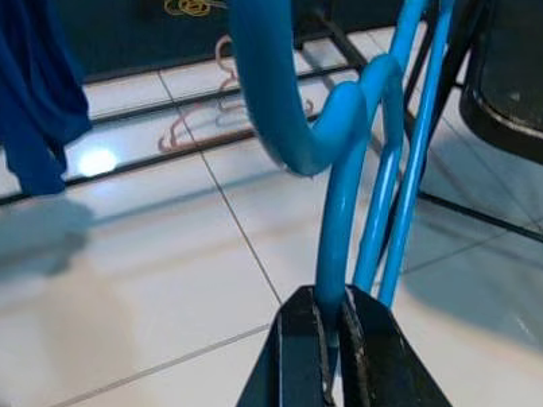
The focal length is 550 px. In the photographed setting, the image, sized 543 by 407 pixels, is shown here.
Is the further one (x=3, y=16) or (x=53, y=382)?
(x=53, y=382)

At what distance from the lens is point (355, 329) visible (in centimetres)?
8.7

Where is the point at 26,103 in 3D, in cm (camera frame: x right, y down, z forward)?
(-29.0, -11.9, 65.4)

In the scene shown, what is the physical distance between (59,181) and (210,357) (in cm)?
35.0

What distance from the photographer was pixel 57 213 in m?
0.935

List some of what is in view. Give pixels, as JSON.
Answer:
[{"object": "blue plastic hanger", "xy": [268, 88]}]

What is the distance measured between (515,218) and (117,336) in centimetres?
77.5

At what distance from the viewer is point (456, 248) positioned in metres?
0.997

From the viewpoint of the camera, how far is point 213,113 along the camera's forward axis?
3.727ft

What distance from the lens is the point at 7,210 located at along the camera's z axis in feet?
3.039

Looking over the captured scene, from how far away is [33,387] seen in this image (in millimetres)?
760

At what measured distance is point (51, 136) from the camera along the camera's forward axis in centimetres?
74.3

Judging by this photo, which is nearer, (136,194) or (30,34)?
(30,34)

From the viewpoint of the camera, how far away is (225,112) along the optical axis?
1146 millimetres

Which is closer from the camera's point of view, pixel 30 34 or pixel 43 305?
pixel 30 34

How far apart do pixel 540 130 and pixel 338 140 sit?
601 mm

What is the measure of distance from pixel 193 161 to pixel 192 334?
1.180 feet

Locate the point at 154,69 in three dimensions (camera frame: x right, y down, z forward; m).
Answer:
(-0.256, -0.292, 1.209)
